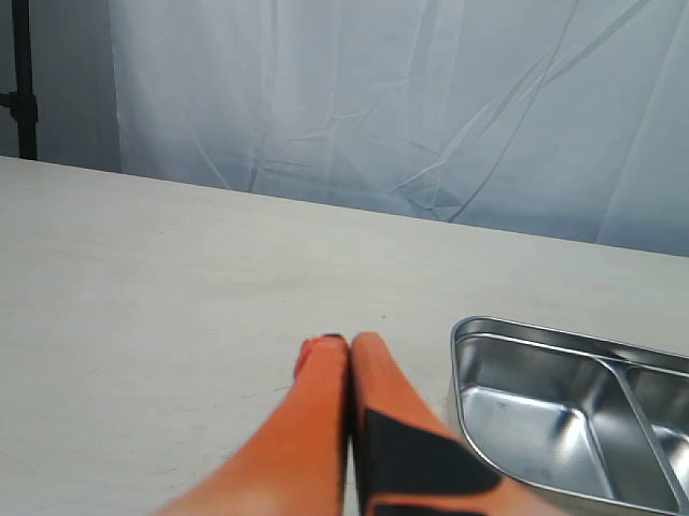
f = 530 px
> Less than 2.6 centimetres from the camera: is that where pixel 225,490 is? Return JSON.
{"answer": false}
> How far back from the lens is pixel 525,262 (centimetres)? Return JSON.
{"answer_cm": 62.6}
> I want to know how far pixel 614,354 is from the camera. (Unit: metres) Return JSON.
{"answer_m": 0.398}
